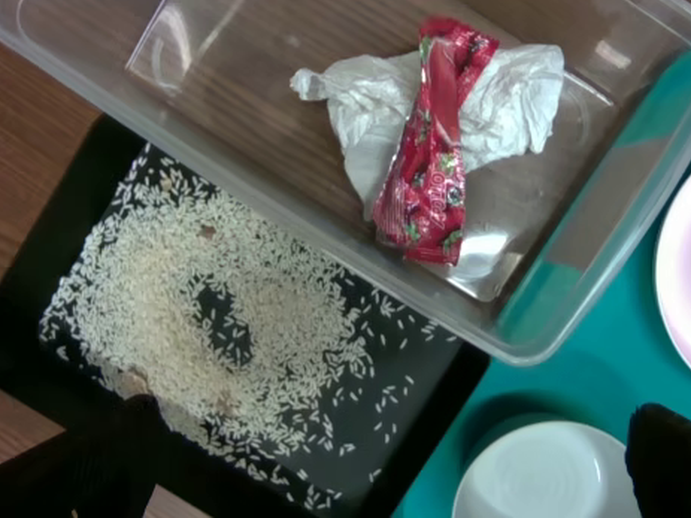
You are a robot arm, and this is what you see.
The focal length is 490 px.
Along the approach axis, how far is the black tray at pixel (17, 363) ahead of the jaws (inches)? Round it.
7 inches.
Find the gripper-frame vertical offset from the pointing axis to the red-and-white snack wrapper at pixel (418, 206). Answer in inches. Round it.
You'd move 1 inch down.
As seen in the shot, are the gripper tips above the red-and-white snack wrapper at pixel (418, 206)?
No.
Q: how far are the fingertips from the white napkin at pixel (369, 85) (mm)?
Around 207 millimeters, I'd say.
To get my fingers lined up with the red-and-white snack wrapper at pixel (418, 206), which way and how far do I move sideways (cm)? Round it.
From here, 1 centimeter right.
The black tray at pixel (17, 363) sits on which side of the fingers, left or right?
Left, I think.
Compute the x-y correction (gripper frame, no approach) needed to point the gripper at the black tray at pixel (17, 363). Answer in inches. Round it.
It's 10 inches left and 5 inches down.
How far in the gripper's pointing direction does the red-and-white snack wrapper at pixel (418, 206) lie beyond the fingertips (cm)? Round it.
Roughly 18 centimeters.
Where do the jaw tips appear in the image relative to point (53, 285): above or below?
In the image, the jaw tips are below point (53, 285).
